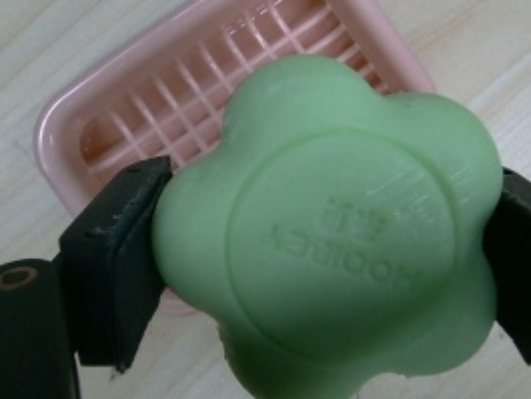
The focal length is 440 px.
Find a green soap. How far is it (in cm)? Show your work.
Pixel: (319, 223)
Edges: (155, 226), (481, 226)
Size in pixels = 481 - 155 = 326 px
Real size ~ 5.6 cm
Distance from the camera = focal length * real size / size in pixels = 440 * 5.6 / 326 = 7.6 cm
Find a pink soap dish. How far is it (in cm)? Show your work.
Pixel: (137, 113)
Edges: (36, 128), (379, 10)
Size in pixels = sqrt((379 - 36)**2 + (128 - 10)**2) = 363 px
Real size ~ 12.1 cm
Distance from the camera = focal length * real size / size in pixels = 440 * 12.1 / 363 = 14.7 cm
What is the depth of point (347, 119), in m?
0.069
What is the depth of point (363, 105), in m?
0.071
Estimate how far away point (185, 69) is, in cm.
15.9
